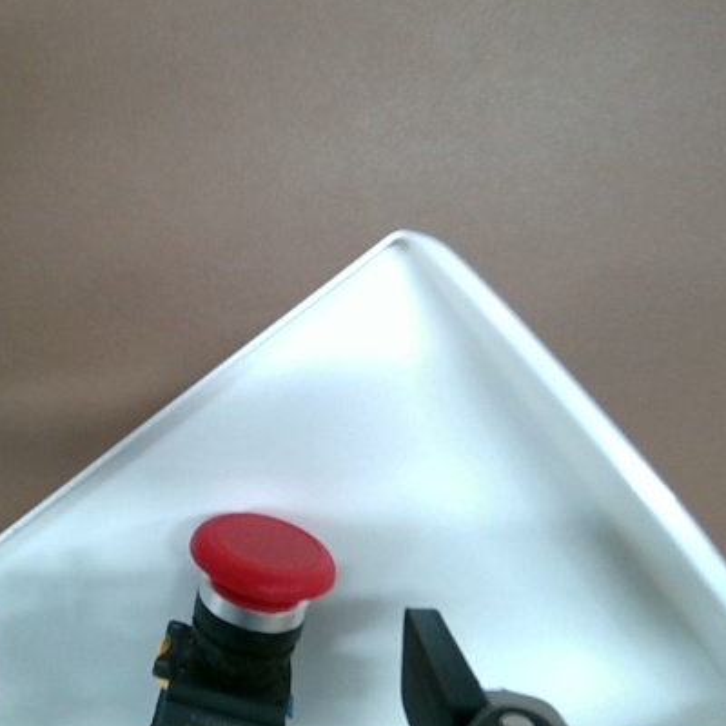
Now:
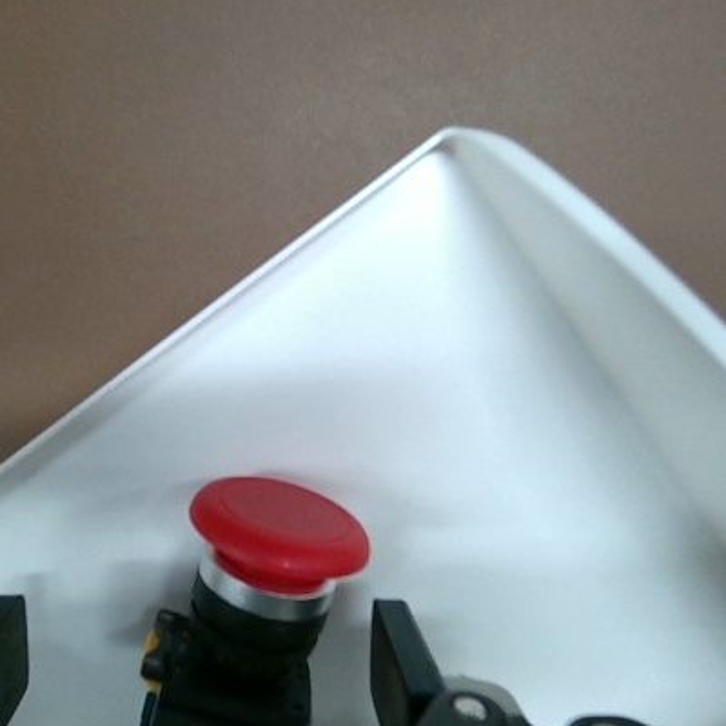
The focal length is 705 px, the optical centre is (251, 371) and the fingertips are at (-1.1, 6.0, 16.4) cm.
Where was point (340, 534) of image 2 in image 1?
[311, 563]
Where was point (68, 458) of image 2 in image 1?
[95, 496]
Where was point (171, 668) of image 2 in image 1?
[177, 669]
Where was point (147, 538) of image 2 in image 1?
[160, 561]
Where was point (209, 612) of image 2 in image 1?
[206, 626]
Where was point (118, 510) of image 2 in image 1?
[138, 536]
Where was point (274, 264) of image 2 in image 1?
[261, 340]
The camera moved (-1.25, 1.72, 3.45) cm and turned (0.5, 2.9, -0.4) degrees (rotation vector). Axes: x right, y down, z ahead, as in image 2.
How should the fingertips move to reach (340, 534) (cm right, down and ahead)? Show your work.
In image 1: (311, 563)
Lens distortion: small
Corrected for the turn = (311, 563) rotated by (-0.5, -2.9, 0.4) degrees = (274, 569)
Disparity in x = 274 - 340 = -66 px
Pixels from centre = 274 - 251 = 23 px
Depth = (focal length · move right - pixels from centre · move ahead) / disparity = (705 · (-1.25) - 23 · 3.45) / (-66) = (-881.25 - 79.35) / (-66) = -960.6 / (-66) = 14.6 cm
Right of the camera = (x - centre x) · depth / focal length = (340 - 251) · 14.6 / 705 = 1.8 cm
Down from the camera = (y - centre y) · depth / focal length = (534 - 371) · 14.6 / 705 = 3.4 cm
From the fingertips = (right, down, depth) - fingertips = (1.8, 3.4, 14.6) - (-1.1, 6.0, 16.4) = (2.9, -2.6, -1.8) cm
Is that point where the fingertips would close? no
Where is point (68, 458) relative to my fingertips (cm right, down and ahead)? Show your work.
In image 1: (95, 496)
Lens distortion: small
Corrected for the turn = (95, 496) rotated by (-0.5, -2.9, 0.4) degrees = (56, 503)
Disparity in y = 503 - 458 = 45 px
Pixels from centre = 503 - 371 = 132 px
Depth = (focal length · move down - pixels from centre · move ahead) / disparity = (705 · 1.72 - 132 · 3.45) / 45 = (1212.6 - 455.4) / 45 = 757.2 / 45 = 16.8 cm
Right of the camera = (x - centre x) · depth / focal length = (68 - 251) · 16.8 / 705 = -4.4 cm
Down from the camera = (y - centre y) · depth / focal length = (458 - 371) · 16.8 / 705 = 2.1 cm
From the fingertips = (right, down, depth) - fingertips = (-4.4, 2.1, 16.8) - (-1.1, 6.0, 16.4) = (-3.3, -3.9, 0.4) cm
Is that point where the fingertips would close? no
